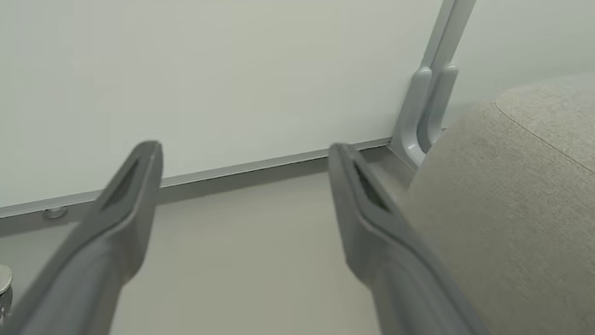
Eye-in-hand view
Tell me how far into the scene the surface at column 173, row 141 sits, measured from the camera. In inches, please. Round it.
25 inches

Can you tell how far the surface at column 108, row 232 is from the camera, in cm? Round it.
7 centimeters

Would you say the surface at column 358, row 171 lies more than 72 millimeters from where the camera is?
Yes

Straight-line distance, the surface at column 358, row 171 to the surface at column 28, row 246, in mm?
672 millimeters

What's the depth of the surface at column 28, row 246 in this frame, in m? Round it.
0.60 meters

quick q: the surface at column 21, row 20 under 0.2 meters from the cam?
No

